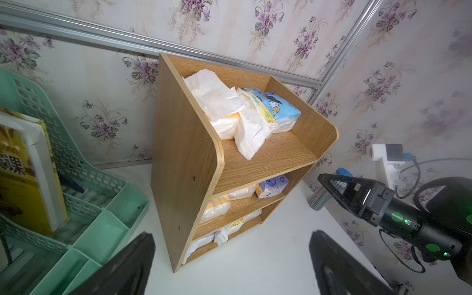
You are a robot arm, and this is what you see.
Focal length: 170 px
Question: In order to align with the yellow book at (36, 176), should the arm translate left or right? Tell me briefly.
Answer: The yellow book at (36, 176)? left.

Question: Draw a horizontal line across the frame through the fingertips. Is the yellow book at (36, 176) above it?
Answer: Yes.

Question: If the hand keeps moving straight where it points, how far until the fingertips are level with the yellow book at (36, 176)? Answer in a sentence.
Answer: I'd say 7.0 inches.

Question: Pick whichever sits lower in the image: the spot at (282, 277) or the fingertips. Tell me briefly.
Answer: In the image, the spot at (282, 277) appears lower than the fingertips.

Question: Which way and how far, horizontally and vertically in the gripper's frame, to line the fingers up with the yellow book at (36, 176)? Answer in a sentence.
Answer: Move 13.8 inches left and 3.6 inches down.

